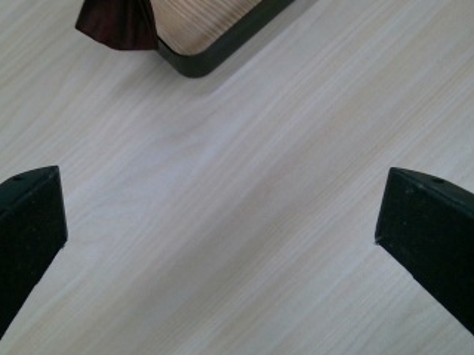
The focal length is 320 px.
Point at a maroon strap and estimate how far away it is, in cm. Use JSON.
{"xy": [116, 21], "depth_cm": 21.0}
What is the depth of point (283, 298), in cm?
20.6
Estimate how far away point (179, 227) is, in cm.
22.6
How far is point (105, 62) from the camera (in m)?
0.27
